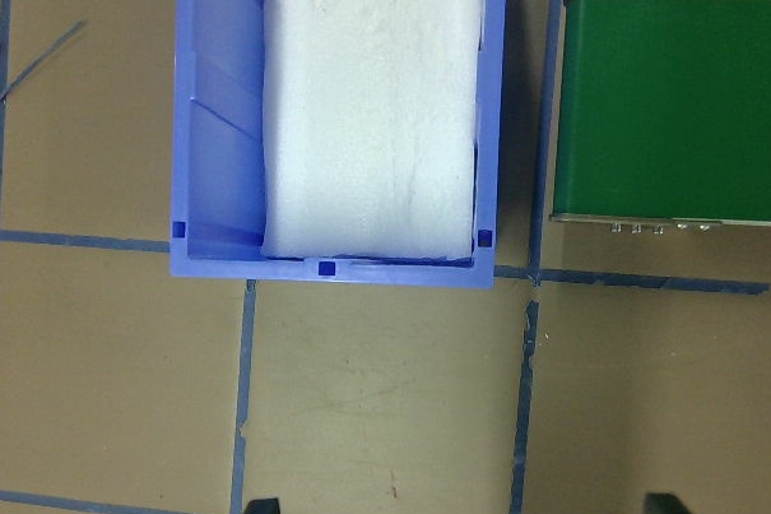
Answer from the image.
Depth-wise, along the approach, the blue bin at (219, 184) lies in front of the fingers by 0.258 m.
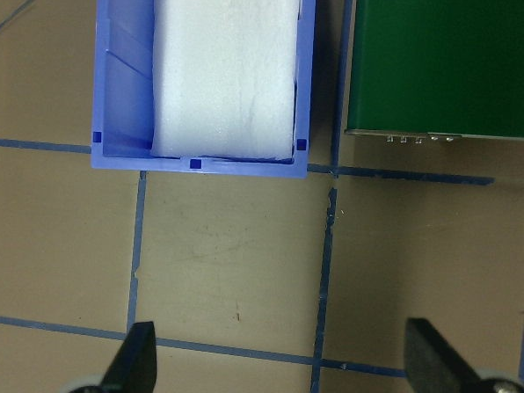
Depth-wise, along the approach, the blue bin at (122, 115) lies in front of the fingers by 0.269 m.
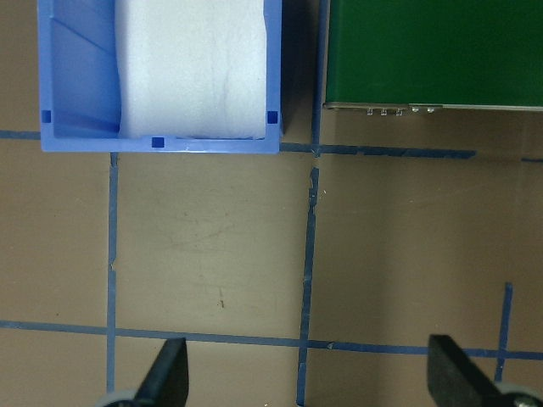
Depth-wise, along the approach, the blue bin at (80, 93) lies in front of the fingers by 0.223 m.
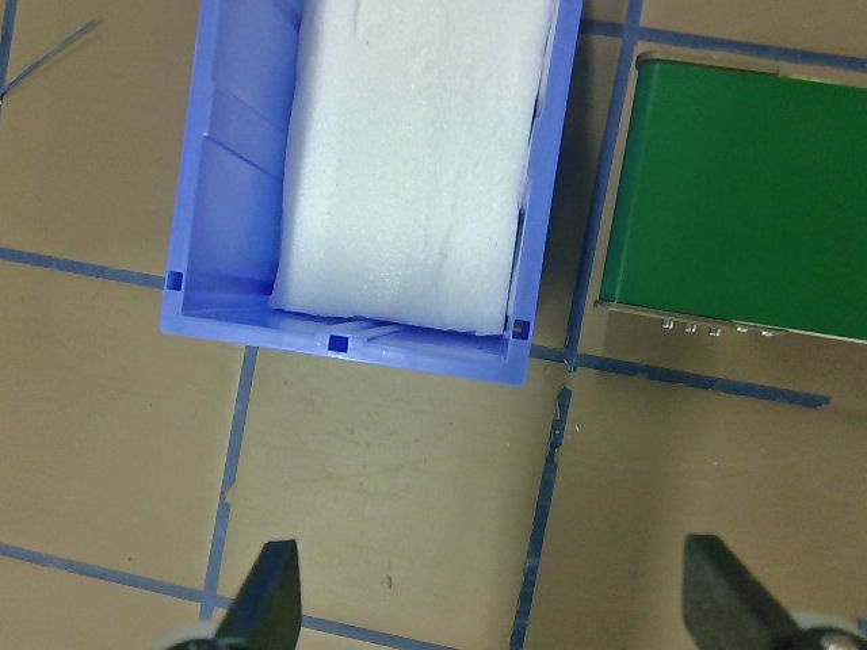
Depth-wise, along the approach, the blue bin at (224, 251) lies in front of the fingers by 0.229 m.
